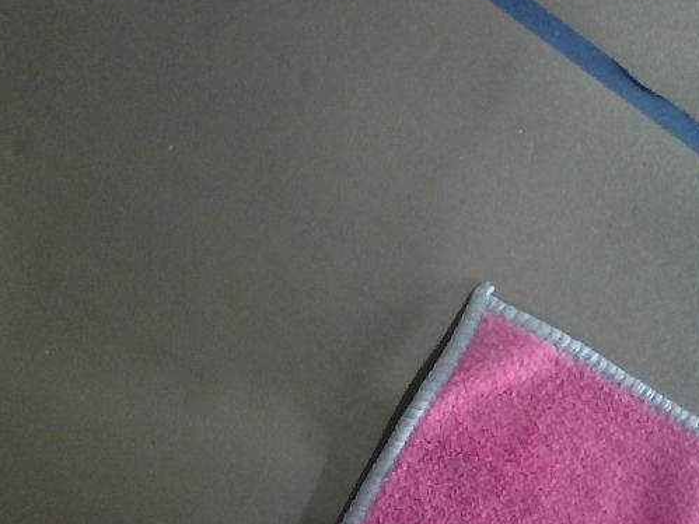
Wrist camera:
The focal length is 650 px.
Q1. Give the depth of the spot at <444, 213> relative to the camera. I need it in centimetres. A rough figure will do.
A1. approximately 22 cm

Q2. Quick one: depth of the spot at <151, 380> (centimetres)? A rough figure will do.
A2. approximately 21 cm

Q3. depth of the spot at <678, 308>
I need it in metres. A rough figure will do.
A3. approximately 0.23 m

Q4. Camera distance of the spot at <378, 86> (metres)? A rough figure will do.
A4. approximately 0.22 m

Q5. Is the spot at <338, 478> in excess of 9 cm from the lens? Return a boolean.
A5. true

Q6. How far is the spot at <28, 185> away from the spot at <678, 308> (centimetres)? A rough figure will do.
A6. approximately 22 cm

